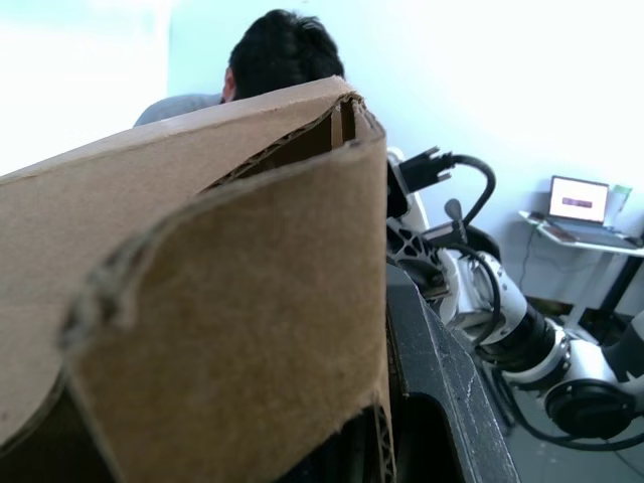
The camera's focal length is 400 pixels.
Input: Depth reading at the surface at (253, 445)?
(a) 3.0 cm (b) 5.6 cm (c) 10.5 cm
Output: b
Input: Based on this photo, what's the distance between the surface at (437, 361) and the surface at (238, 370)?
(a) 3.2 cm (b) 1.0 cm (c) 1.8 cm
Output: a
Input: I'm wondering how far the surface at (253, 445) is from the surface at (221, 313). In cm, please.
Output: 1.9 cm
Input: Estimate the camera's range to the surface at (328, 111).
(a) 12.0 cm (b) 6.7 cm
Output: b
Input: Please tell me the depth of the surface at (221, 313) as seen from the camera.
(a) 3.3 cm (b) 5.6 cm
Output: b
